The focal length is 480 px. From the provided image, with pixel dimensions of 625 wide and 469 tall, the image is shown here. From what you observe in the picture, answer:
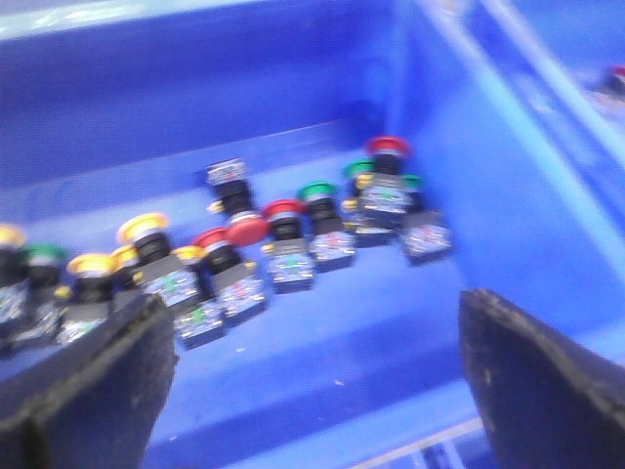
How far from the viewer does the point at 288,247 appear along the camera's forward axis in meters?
0.404

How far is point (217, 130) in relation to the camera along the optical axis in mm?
465

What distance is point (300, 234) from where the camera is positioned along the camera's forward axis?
1.367ft

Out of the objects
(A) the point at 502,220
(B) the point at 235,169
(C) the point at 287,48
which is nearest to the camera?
(A) the point at 502,220

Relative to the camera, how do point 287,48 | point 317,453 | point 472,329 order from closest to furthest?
1. point 472,329
2. point 317,453
3. point 287,48

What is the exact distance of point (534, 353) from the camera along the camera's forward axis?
0.277 ft

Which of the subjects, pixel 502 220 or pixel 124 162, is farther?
pixel 124 162

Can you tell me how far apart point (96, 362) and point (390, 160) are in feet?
1.177

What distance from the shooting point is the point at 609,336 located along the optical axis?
0.244m

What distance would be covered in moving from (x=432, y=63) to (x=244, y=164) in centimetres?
19.9

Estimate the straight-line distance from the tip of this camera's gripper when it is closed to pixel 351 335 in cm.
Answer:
29.0

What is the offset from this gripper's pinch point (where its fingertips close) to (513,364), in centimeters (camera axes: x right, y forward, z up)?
(3.8, -2.4, 0.5)

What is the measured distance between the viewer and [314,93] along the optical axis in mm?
468

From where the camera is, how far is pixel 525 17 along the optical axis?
413 mm

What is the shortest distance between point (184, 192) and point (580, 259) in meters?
0.330

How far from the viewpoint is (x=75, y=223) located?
43.2 cm

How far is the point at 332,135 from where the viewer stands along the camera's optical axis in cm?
50.3

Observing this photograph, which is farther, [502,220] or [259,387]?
[259,387]

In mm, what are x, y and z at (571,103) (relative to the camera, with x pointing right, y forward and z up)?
(179, 336, 77)

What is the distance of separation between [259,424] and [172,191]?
0.222 metres

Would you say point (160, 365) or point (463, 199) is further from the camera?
point (463, 199)

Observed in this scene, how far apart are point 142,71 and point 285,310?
0.224 meters

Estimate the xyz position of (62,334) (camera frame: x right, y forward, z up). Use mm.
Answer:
(-182, 353, -87)

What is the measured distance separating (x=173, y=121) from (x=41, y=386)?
391 millimetres

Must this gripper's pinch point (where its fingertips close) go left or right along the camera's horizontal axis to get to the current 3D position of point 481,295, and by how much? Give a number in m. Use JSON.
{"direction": "right", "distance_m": 0.038}

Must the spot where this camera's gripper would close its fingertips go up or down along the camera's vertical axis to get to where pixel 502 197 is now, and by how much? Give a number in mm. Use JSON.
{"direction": "up", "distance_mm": 45}

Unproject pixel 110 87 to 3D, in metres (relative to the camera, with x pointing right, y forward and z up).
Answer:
(-0.160, 0.385, 0.101)
